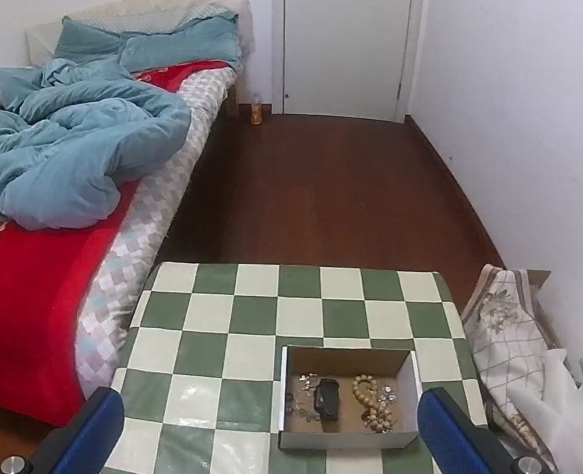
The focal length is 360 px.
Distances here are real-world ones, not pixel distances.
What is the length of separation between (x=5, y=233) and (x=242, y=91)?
196.2 cm

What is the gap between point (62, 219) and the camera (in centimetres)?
61.5

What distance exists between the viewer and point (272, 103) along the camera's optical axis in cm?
238.3

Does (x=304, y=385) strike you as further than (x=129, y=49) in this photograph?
No

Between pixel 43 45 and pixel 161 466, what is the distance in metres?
2.74

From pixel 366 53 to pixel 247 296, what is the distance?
82.73 inches

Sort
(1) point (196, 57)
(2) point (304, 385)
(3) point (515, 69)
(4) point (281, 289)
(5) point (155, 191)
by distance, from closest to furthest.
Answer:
1. (2) point (304, 385)
2. (4) point (281, 289)
3. (5) point (155, 191)
4. (3) point (515, 69)
5. (1) point (196, 57)

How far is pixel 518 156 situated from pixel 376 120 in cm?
141.9

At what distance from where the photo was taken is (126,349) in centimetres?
51.0

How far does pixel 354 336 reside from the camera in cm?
55.6

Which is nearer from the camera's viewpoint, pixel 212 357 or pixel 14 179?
pixel 212 357

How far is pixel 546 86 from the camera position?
3.066ft

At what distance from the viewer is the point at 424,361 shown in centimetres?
52.4

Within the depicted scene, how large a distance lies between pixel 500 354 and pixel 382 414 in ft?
1.78

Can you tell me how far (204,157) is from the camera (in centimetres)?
191.4

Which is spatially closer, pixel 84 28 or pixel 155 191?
pixel 155 191

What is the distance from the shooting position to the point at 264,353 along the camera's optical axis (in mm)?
525

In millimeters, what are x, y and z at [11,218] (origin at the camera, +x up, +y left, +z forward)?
(69, 650, 649)

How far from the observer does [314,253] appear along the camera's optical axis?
4.482 feet

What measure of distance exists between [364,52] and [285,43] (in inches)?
20.33

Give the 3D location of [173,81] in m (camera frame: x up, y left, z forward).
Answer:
(0.728, 0.519, 1.466)

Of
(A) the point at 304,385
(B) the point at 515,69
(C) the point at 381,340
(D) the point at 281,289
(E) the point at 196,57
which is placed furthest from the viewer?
(E) the point at 196,57

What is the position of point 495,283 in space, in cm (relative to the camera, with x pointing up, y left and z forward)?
(-10.9, -56.0, 86.0)
